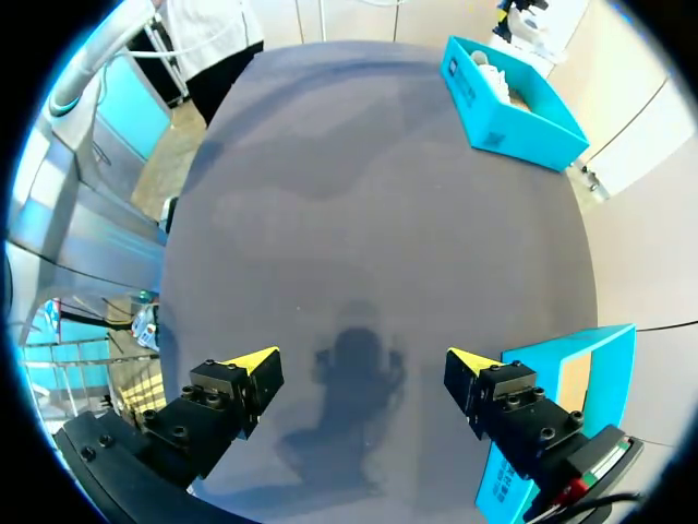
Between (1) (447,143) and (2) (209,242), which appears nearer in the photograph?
(2) (209,242)

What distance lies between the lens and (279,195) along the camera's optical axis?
0.371m

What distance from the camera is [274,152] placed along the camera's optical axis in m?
0.394

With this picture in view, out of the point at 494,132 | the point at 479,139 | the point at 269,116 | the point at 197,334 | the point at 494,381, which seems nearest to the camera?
the point at 494,381

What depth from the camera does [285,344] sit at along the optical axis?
320 millimetres

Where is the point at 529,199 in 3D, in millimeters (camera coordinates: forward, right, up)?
(382, 354, 149)

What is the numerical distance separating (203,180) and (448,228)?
1.656ft

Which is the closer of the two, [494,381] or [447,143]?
[494,381]

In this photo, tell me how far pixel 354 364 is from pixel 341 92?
22.94 inches

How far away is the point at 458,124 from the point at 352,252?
0.389m

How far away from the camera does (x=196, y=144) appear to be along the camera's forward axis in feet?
4.356

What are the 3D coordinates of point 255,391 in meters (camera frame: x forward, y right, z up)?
(0.076, -0.044, -0.049)

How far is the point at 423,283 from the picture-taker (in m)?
0.342

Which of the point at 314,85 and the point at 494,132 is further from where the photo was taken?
the point at 314,85

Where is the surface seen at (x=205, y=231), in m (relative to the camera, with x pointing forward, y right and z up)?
(0.356, -0.300, 0.069)

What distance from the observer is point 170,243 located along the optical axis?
35.0cm

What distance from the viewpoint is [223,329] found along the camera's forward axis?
32.1 cm

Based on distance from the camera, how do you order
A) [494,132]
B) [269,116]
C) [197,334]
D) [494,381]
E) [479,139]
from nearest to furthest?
[494,381]
[197,334]
[494,132]
[479,139]
[269,116]

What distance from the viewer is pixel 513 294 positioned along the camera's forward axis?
34.0 centimetres

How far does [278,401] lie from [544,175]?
73.3 centimetres

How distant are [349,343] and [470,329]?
190 mm

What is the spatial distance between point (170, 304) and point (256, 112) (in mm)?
476

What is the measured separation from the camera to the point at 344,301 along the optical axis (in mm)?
335
